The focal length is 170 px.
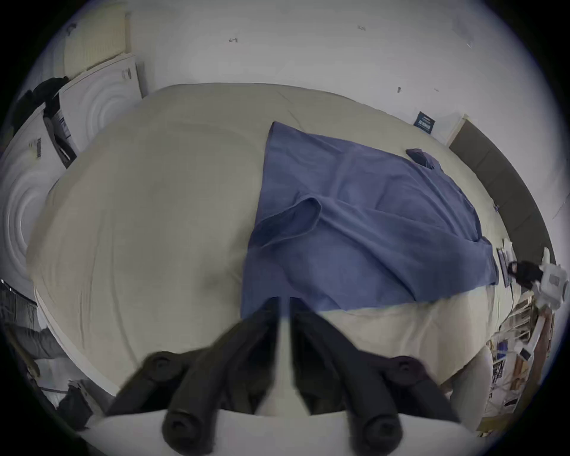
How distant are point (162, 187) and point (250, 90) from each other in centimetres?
59.9

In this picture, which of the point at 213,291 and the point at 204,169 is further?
the point at 204,169

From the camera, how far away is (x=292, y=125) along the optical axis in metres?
0.358

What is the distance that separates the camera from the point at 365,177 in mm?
284

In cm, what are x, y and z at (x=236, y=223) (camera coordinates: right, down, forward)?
(-6.0, -0.7, 20.2)

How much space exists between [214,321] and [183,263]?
0.075 m

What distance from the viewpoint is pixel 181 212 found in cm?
19.9

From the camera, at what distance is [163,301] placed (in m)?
0.142

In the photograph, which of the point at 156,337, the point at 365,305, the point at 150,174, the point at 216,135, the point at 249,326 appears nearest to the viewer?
the point at 249,326

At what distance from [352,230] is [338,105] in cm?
63.1

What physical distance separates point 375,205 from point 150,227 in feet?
1.109

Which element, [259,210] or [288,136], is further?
[288,136]

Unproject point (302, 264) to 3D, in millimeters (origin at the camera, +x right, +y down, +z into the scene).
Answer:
(20, 40, 186)

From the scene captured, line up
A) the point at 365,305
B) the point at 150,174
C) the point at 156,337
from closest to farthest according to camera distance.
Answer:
the point at 156,337, the point at 365,305, the point at 150,174

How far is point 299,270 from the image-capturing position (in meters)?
0.183

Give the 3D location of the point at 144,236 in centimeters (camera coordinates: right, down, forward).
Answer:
(-18.7, 1.1, 17.3)

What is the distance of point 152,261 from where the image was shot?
16.0 cm

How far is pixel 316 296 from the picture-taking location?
0.565 feet

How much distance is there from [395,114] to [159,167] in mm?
1242

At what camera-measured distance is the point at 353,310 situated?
17.1 centimetres

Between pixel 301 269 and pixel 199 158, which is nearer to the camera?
pixel 301 269

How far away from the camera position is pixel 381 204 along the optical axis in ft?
0.823

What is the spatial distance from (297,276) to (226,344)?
0.127m
